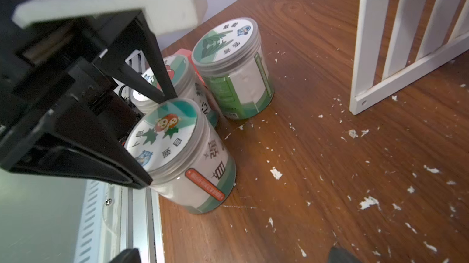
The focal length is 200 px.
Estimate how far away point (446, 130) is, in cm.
17.7
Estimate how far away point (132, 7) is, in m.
0.103
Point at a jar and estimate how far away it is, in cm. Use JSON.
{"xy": [174, 143], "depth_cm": 17.4}
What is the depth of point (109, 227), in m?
0.288
